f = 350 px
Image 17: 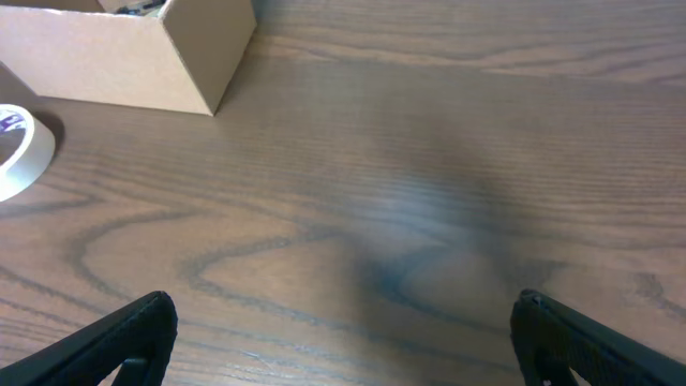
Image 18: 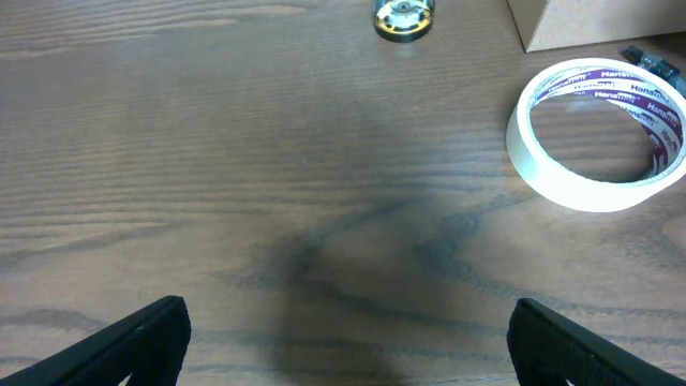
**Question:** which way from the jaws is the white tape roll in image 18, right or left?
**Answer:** right

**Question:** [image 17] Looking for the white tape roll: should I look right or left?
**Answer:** left

